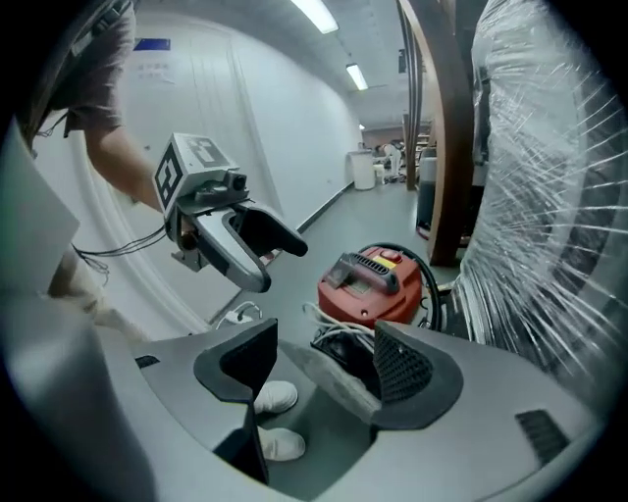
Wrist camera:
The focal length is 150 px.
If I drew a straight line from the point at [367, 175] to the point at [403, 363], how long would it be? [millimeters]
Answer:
My estimate is 3243 mm.
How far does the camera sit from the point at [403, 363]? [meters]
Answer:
The camera is 0.056 m from the point at [403, 363].
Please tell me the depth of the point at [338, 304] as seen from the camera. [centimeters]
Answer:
Close to 27.3 cm.
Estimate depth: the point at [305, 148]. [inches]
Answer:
63.8 in from the camera.
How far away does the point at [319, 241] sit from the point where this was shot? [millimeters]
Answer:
Approximately 1427 mm.
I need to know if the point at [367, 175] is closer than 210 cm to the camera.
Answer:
Nope.
